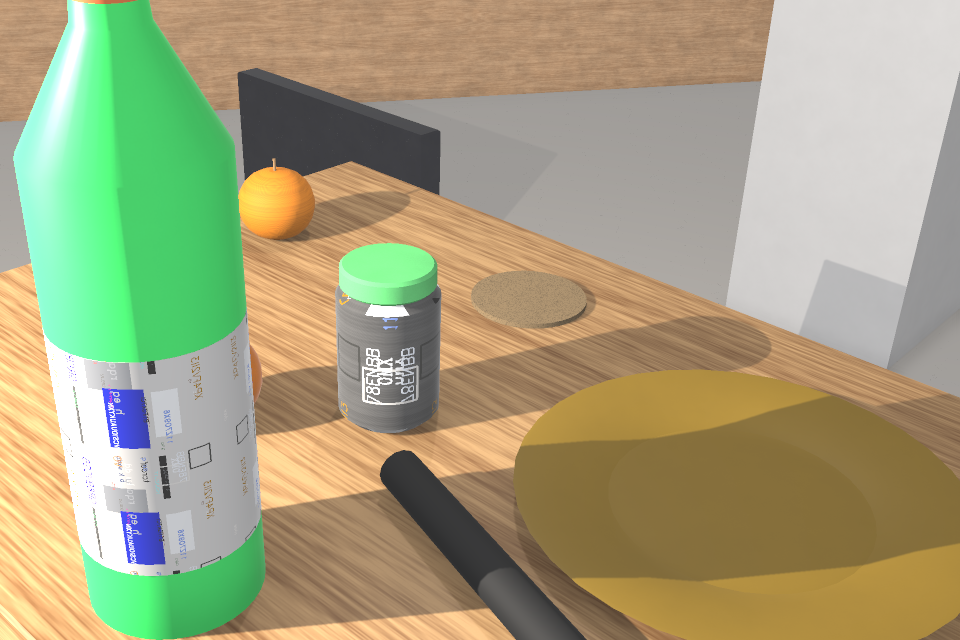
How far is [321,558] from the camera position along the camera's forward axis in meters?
0.59

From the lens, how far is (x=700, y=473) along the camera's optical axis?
2.173 ft

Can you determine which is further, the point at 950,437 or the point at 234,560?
the point at 950,437

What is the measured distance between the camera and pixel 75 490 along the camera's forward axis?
0.51m

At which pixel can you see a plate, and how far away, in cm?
(743,509), 63.3 cm

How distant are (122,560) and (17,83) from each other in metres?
3.37

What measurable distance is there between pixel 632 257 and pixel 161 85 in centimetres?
244.0

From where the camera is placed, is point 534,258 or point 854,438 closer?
point 854,438

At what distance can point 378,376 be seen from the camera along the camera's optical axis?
66.8 cm

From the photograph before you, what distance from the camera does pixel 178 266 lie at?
0.45m

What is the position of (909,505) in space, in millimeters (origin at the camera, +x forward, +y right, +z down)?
(632, 244, 105)

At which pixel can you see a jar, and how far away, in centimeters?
(388, 337), 65.5 centimeters

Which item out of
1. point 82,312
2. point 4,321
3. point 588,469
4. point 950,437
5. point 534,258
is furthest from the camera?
point 534,258

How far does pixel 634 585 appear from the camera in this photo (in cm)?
56.3

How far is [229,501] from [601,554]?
0.643ft

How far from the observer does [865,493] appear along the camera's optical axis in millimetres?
650

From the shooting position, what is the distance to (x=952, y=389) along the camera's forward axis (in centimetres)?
230.7

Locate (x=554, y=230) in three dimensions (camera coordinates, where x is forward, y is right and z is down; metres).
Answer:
(2.950, 0.198, -0.237)

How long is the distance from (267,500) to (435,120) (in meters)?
3.17
